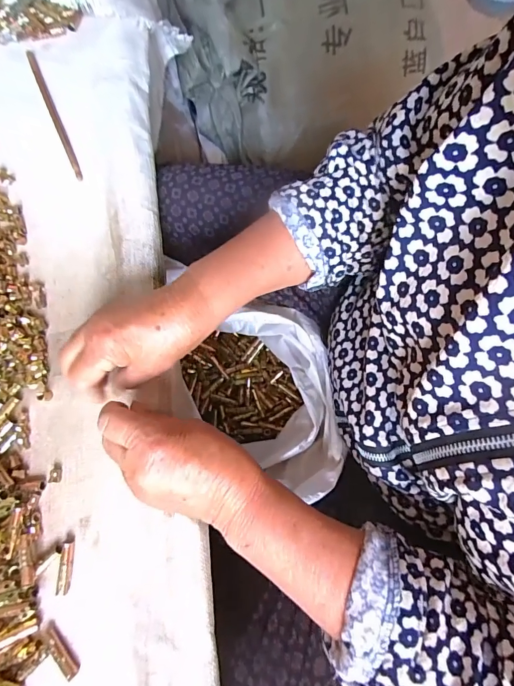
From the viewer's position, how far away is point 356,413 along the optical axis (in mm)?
315

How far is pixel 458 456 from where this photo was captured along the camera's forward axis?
0.694 feet

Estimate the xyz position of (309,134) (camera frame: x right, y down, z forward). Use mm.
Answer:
(95, -381, 678)

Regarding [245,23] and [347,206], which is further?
[245,23]

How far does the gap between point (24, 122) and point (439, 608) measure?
56.8 cm

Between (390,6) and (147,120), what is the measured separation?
576 millimetres

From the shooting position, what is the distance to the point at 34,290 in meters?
0.363

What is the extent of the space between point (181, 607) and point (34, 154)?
1.496 ft

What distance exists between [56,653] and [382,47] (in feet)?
3.086

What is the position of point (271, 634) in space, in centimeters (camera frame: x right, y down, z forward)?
(1.2, 25.0, 32.7)

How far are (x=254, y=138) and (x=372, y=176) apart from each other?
446 millimetres

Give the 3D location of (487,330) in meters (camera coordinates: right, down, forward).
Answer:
(0.119, -0.007, 0.195)

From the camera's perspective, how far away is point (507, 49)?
20.0 cm

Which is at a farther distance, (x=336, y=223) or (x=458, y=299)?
(x=336, y=223)

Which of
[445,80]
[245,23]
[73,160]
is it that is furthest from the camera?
[245,23]

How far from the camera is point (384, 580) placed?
24.5 cm

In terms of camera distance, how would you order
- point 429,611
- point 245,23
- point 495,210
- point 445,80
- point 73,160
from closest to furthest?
point 495,210
point 429,611
point 445,80
point 73,160
point 245,23

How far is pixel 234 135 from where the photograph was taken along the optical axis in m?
0.657

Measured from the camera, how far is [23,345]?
352 millimetres

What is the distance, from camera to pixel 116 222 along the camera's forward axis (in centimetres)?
36.4

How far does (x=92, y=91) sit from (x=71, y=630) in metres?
0.510

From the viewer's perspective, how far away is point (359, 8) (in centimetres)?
65.7

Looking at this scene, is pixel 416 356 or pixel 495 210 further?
pixel 416 356
